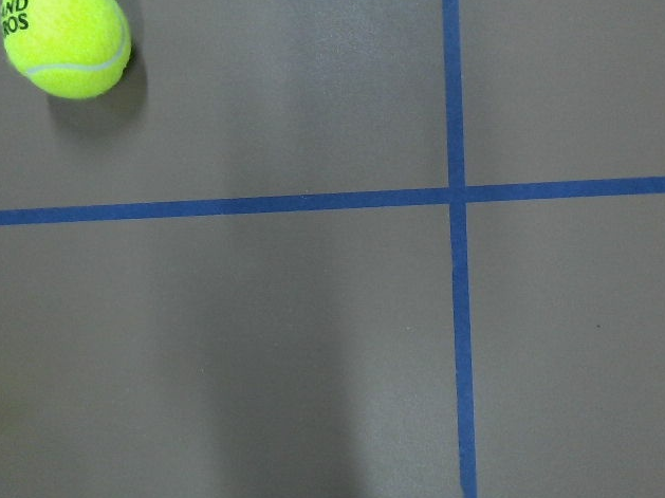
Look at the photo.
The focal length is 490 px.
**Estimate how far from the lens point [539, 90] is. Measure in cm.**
roughly 29.9 cm

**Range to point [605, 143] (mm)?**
roughly 297 mm

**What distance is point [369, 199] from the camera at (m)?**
roughly 0.308 m

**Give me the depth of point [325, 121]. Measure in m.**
roughly 0.309 m

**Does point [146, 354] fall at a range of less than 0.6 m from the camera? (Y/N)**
Y

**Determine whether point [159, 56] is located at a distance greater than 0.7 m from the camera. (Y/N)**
N

